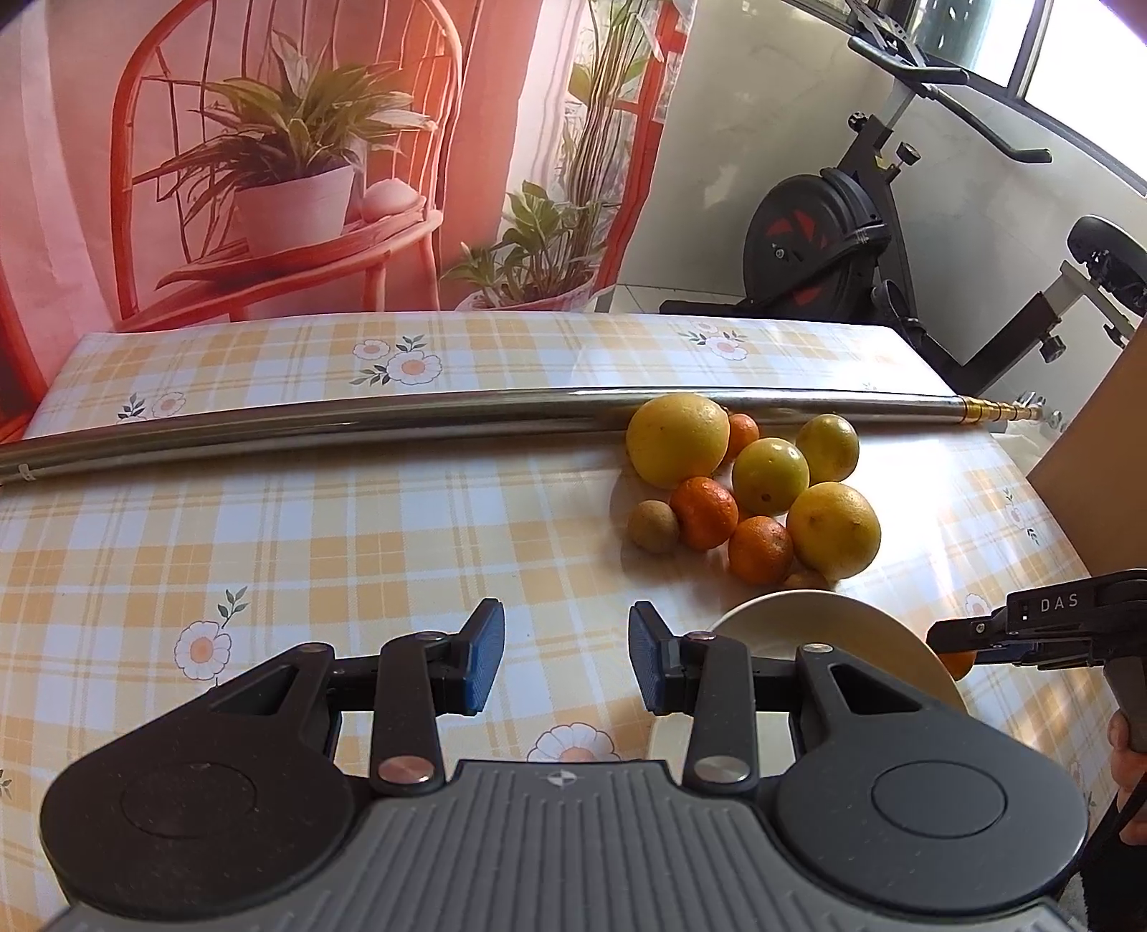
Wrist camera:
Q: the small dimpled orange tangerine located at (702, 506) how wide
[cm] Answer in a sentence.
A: The small dimpled orange tangerine located at (702, 506) has a width of 3.2 cm.
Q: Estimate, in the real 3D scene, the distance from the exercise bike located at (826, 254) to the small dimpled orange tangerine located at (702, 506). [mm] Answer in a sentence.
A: The exercise bike located at (826, 254) and the small dimpled orange tangerine located at (702, 506) sit about 1072 mm from each other.
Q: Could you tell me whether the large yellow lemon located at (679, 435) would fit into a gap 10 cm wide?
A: yep
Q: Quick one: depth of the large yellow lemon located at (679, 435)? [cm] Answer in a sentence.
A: The large yellow lemon located at (679, 435) has a depth from the camera of 28.6 cm.
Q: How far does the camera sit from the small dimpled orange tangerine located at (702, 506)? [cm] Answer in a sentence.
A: The small dimpled orange tangerine located at (702, 506) appears at a camera distance of 27.2 cm.
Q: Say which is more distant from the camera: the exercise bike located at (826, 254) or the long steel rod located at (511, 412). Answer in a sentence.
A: Comparing the exercise bike located at (826, 254) with the long steel rod located at (511, 412), the object at greater depth is the exercise bike.
